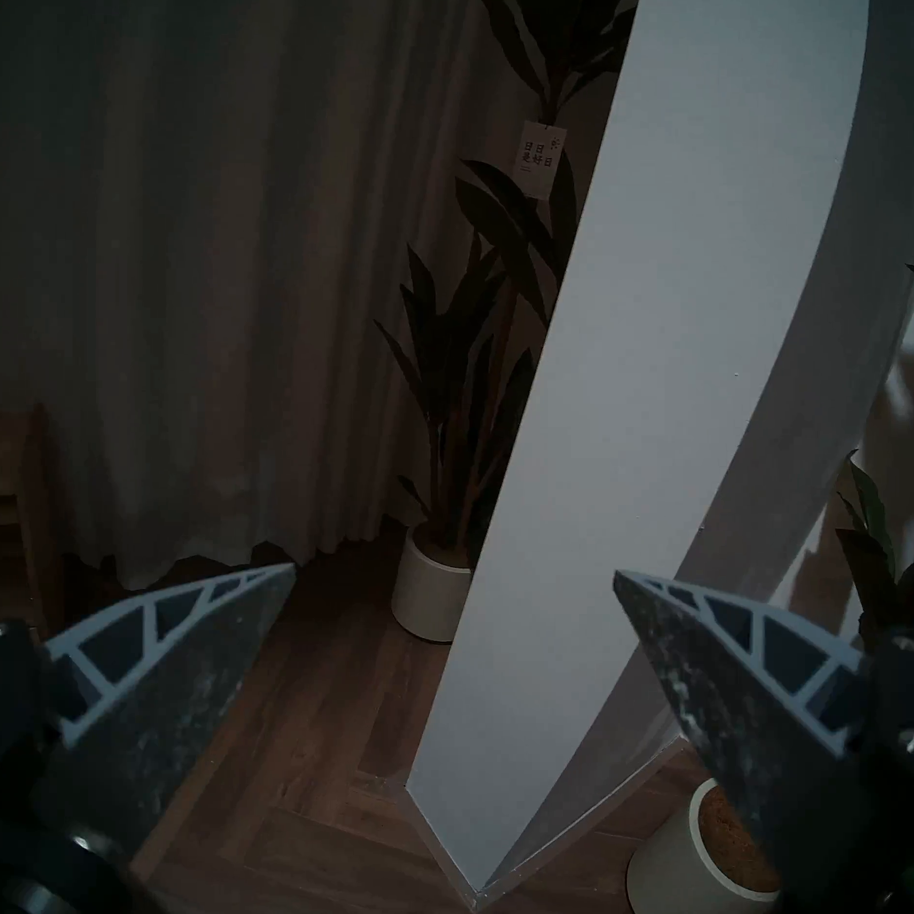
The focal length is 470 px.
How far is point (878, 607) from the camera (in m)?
0.427
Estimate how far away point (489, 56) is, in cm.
95.4
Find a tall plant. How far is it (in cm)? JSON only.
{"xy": [521, 243], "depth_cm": 80.1}
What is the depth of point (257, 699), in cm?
83.3
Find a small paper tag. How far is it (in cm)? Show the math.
Position in the image: (538, 156)
Edge pixels: (526, 194), (546, 126)
Size in the image = sqrt((546 - 526)^2 + (194 - 126)^2) = 71 px
Actual size ≈ 12.3 cm
Depth = focal length * actual size / size in the image = 470 * 12.3 / 71 = 81.4 cm
